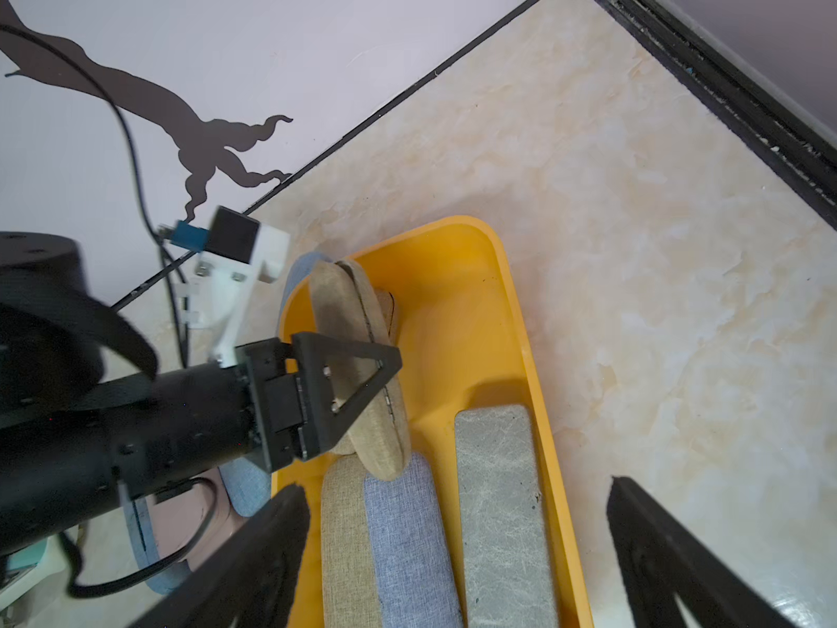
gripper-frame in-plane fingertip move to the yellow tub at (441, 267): Go 1 inch left and 2 inches down.
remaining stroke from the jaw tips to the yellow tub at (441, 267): 12 inches.
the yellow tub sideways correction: 1 inch to the left.
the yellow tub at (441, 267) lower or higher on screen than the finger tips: Higher.
